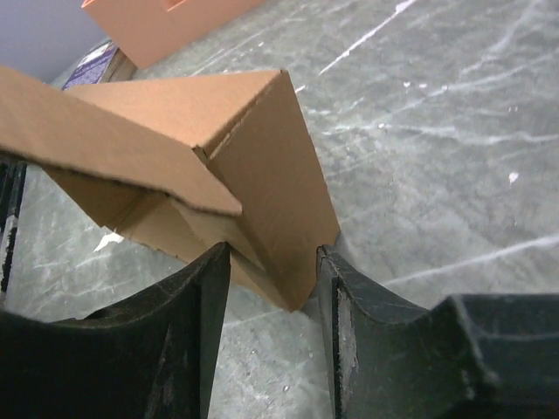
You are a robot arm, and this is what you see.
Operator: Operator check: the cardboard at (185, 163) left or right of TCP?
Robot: Left
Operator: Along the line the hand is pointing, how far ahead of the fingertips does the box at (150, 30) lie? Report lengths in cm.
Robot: Around 33.5 cm
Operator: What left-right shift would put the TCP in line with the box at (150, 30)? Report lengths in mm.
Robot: Left 158 mm
